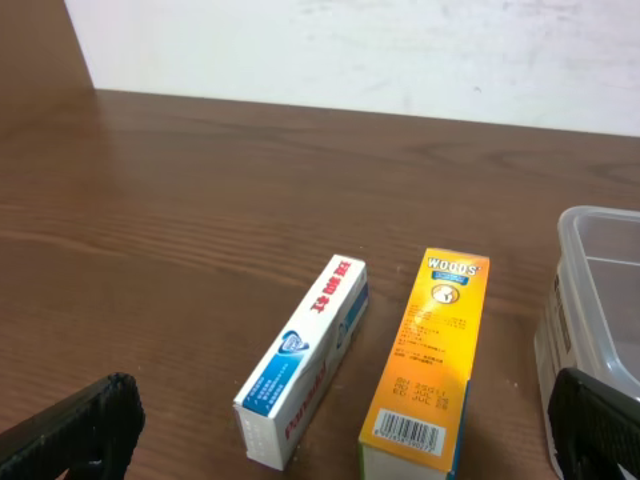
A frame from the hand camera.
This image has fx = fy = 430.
> From this vantage point, how far off is the spot at pixel (x=550, y=315) in millimeters? Just the number.
252
> Find the difference in distance from the camera, the spot at pixel (x=143, y=62) versus the spot at pixel (x=206, y=206). Report lengths in millimeters. Just the number.
216
> How far does the camera sit from the spot at pixel (x=299, y=288) in millimeters? Just the number.
339
> Along the viewing direction, how far away is the spot at pixel (x=506, y=91) in millimeters? Just the number.
531
> What's the distance to the spot at pixel (x=480, y=27) from the camera position in millimeters? Just the number.
497
> In this picture, how far from the camera is the spot at pixel (x=560, y=146) in millimeters? Just the number.
513
